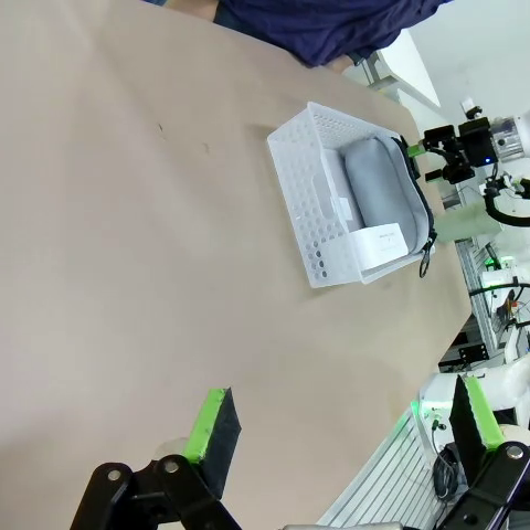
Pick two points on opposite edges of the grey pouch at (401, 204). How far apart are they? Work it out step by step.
Actual size ≈ 9.7 cm
Edge pixels: (364, 219), (423, 196)
Size in pixels = √((423 − 364)² + (219 − 196)²) = 63 px
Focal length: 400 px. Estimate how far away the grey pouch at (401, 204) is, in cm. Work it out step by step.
Depth = focal length × actual size ÷ size in pixels = 400 × 9.7 ÷ 63 = 61.6 cm
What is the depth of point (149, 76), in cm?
33.9
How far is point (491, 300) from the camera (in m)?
1.85
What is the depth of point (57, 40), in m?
0.26
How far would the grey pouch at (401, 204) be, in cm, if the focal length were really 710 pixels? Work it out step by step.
Depth = focal length × actual size ÷ size in pixels = 710 × 9.7 ÷ 63 = 109.3 cm
